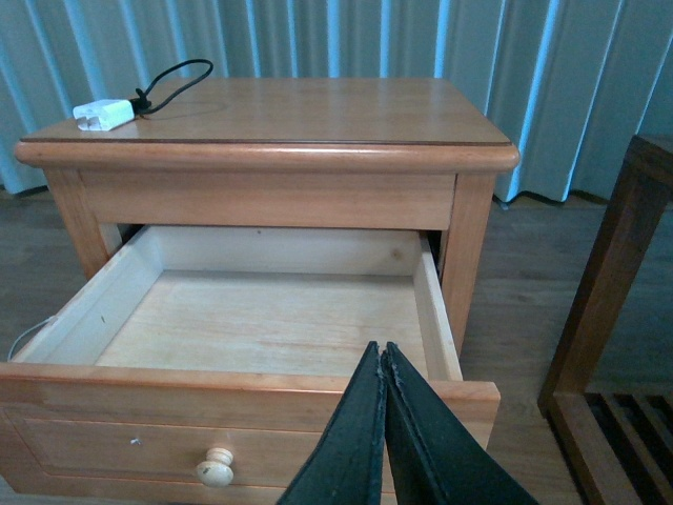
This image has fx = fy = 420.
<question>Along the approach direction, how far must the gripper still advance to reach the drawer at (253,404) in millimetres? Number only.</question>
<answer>112</answer>
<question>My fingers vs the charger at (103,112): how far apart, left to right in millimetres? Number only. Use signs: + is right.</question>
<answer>-245</answer>
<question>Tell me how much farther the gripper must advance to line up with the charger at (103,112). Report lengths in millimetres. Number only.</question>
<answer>359</answer>
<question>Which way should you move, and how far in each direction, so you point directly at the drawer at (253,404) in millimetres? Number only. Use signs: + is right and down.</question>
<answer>-63, 149</answer>
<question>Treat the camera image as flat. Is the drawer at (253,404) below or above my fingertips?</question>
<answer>below</answer>
